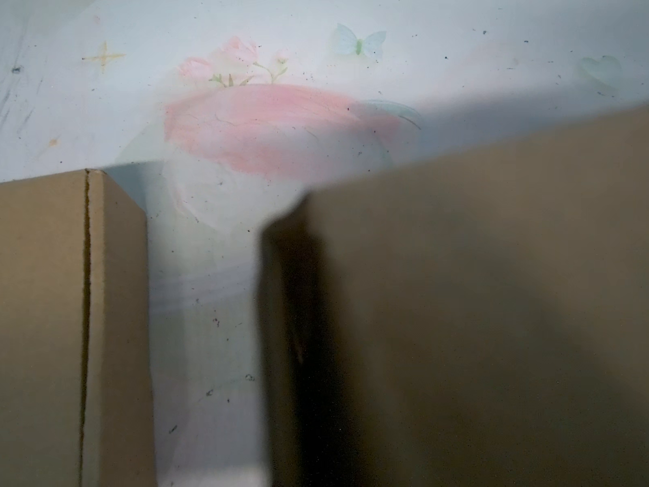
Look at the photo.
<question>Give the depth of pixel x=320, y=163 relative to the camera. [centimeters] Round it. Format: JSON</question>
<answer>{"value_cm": 19}</answer>
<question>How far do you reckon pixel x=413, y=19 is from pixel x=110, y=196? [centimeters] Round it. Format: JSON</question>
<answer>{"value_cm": 26}</answer>
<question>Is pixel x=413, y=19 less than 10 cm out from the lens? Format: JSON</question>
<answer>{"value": false}</answer>
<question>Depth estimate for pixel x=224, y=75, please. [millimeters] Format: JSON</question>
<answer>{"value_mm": 213}</answer>
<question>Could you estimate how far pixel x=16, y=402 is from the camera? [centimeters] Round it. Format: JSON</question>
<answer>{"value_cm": 9}</answer>
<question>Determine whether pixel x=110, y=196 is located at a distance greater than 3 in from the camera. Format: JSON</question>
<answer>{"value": true}</answer>
